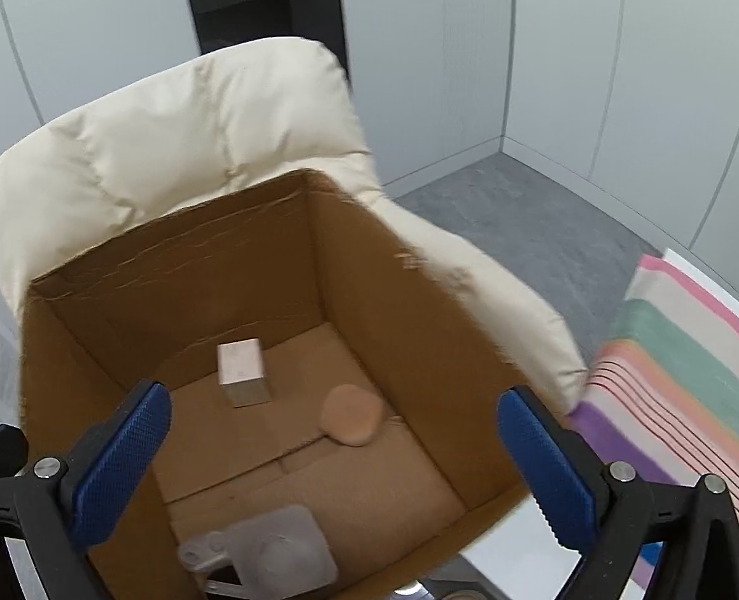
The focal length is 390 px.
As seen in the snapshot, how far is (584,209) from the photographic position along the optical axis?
1.283m

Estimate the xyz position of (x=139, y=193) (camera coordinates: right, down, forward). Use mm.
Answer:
(-271, -125, 396)

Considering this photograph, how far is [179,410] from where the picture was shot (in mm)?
396

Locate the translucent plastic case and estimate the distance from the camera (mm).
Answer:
[281,554], 289 mm

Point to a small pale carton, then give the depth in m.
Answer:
[242, 371], 0.375 m

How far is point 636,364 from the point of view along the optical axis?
37.2 cm

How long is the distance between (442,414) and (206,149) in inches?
15.53

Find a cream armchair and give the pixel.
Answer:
[177, 139]

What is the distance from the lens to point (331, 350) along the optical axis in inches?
17.89

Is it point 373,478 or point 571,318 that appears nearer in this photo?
point 373,478

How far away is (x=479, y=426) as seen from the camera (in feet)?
0.837

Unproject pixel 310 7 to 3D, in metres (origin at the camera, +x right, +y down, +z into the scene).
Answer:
(-0.124, -0.687, 0.731)

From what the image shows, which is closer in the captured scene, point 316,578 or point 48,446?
point 48,446

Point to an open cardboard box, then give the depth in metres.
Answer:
[368,260], 0.300 metres

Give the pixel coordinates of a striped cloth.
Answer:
(712, 381)

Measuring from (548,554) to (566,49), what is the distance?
1.412 meters

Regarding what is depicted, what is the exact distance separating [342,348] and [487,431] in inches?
9.34

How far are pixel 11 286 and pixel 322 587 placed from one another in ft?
1.467

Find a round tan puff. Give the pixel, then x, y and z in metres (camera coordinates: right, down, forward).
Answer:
(351, 414), at (-0.017, 0.114, 0.381)

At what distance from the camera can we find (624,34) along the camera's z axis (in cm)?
81.4

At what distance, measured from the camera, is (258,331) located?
0.435 metres

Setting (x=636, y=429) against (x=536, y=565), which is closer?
(x=536, y=565)

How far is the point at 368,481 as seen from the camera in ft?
1.158
